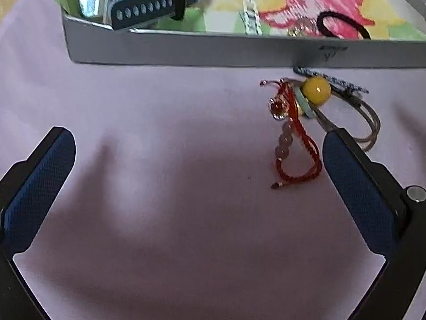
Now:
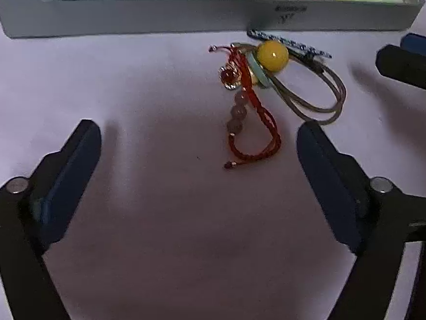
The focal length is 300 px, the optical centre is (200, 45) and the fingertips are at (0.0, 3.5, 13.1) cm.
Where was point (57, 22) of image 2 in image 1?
[122, 51]
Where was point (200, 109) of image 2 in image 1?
[251, 136]
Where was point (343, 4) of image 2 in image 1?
[380, 43]
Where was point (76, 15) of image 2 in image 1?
[141, 46]
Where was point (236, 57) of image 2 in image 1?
[285, 90]
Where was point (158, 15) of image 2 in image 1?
[215, 50]
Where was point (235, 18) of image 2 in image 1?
[284, 56]
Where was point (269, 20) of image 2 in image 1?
[314, 58]
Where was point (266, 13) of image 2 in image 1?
[311, 52]
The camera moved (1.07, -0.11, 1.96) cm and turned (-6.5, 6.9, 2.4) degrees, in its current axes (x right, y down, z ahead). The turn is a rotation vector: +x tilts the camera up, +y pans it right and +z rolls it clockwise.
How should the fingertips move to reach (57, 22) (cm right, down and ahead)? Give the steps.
Match in image 1: (122, 51)
Lens distortion: too large to triangulate
Estimated depth ≈ 15.9 cm
Right of the camera ≈ -8.2 cm
Down from the camera ≈ -1.3 cm
From the fingertips = (right, down, depth) - fingertips = (-8.2, -1.3, 15.9) - (0.0, 3.5, 13.1) = (-8.2, -4.8, 2.8) cm
Would the fingertips close on that exact spot? no
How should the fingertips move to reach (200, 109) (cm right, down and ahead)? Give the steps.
Match in image 1: (251, 136)
Lens distortion: too large to triangulate
Estimated depth ≈ 15.2 cm
Right of the camera = (x - centre x) × depth / focal length = (200 - 200) × 15.2 / 300 = 0.0 cm
Down from the camera = (y - centre y) × depth / focal length = (109 - 45) × 15.2 / 300 = 3.2 cm
From the fingertips = (right, down, depth) - fingertips = (0.0, 3.2, 15.2) - (0.0, 3.5, 13.1) = (0.0, -0.3, 2.1) cm
Would the fingertips close on that exact spot? no
